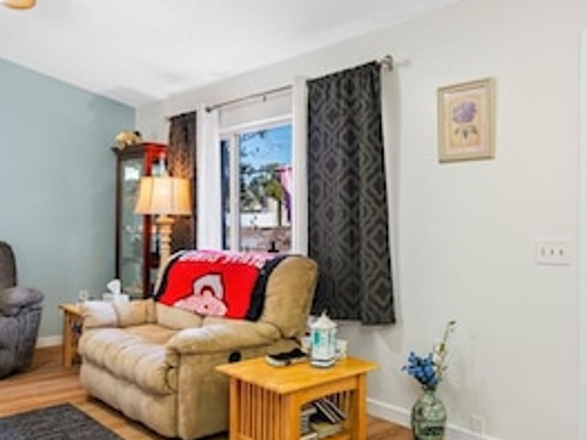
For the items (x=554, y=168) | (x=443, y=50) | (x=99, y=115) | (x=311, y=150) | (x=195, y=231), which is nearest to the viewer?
(x=554, y=168)

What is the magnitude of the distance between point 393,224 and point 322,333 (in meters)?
0.86

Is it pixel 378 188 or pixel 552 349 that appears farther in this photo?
pixel 378 188

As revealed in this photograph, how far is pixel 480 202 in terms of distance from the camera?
279cm

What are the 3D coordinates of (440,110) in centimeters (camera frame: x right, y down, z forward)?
(79, -57, 298)

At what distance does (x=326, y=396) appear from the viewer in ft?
9.08

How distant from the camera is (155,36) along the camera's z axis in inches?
163

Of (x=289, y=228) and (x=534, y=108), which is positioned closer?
(x=534, y=108)

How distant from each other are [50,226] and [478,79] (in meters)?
4.20

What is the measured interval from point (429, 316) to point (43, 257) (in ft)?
12.6

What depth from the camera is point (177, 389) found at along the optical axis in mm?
3011

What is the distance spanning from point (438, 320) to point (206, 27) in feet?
7.64

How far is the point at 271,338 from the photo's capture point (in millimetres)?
3291

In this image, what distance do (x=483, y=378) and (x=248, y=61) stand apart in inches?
107

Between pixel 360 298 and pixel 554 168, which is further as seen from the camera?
pixel 360 298

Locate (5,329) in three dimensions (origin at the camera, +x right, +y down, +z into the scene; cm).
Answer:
(-204, 80, 440)

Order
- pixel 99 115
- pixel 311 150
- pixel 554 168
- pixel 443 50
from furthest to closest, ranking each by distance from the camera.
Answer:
pixel 99 115 > pixel 311 150 > pixel 443 50 > pixel 554 168

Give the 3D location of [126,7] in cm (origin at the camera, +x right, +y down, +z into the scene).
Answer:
(-102, -133, 381)

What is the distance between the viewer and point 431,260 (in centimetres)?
304

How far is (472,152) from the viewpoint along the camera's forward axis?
9.22 feet

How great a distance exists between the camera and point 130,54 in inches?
181

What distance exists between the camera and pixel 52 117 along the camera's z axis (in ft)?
18.1

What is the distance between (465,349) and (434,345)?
200mm
